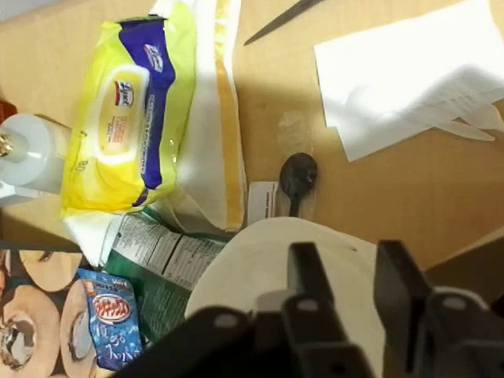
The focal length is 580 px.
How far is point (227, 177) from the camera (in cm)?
57.8
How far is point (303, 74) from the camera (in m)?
0.575
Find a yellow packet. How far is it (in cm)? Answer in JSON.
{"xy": [135, 100], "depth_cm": 59.4}
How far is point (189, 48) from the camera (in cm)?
57.9
